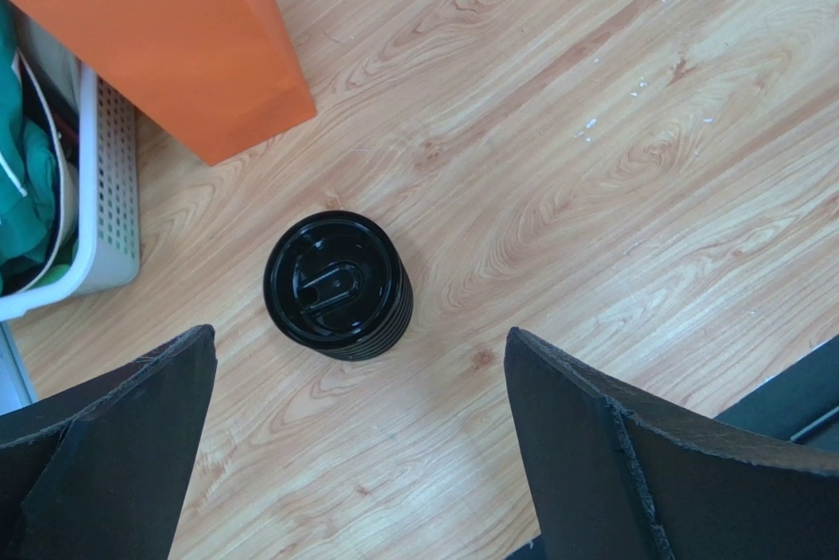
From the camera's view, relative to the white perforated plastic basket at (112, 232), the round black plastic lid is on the right.
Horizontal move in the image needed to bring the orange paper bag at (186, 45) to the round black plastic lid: right.
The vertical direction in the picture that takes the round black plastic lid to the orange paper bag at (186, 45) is up.
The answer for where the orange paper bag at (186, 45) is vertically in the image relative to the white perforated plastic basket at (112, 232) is up.
